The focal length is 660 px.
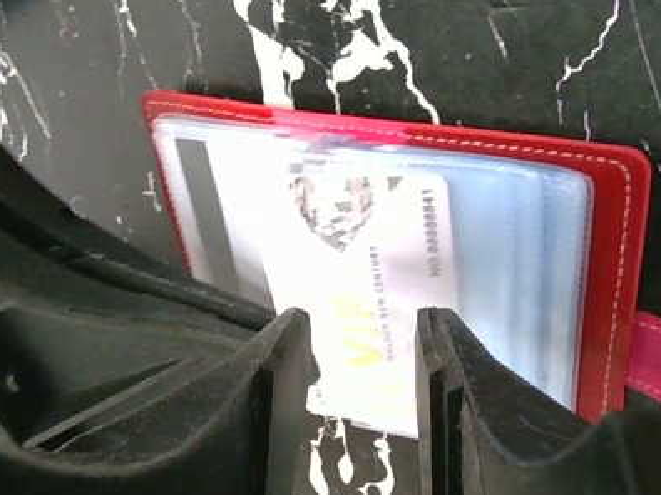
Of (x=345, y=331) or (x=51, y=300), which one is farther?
(x=345, y=331)

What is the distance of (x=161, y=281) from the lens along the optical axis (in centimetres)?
18.8

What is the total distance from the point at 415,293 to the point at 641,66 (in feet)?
0.255

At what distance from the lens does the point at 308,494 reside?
27.5 cm

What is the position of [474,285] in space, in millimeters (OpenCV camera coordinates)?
(36, 9, 161)

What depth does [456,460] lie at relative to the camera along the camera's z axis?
0.266 ft

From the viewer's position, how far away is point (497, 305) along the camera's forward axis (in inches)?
6.30

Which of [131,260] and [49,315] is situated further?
[131,260]

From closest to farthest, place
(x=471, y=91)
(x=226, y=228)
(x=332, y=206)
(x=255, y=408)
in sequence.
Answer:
(x=255, y=408), (x=471, y=91), (x=332, y=206), (x=226, y=228)

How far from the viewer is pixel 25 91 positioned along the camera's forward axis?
27.8cm

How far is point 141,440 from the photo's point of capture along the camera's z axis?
0.243 ft

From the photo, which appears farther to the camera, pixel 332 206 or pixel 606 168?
pixel 332 206

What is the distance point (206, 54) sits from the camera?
0.672 ft

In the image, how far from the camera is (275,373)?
10.2cm

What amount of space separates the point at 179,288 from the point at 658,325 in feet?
0.412

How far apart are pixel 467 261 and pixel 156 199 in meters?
0.137

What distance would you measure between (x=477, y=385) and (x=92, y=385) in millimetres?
126

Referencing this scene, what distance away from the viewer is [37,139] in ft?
0.948

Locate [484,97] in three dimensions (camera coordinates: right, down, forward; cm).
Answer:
(3.6, -3.5, 15.3)

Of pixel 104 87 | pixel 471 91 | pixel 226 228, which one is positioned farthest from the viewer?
pixel 104 87

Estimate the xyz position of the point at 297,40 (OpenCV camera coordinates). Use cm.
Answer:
(-0.9, -5.6, 18.1)

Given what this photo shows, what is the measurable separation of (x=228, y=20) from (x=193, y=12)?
15mm

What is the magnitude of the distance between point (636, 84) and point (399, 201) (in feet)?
0.199
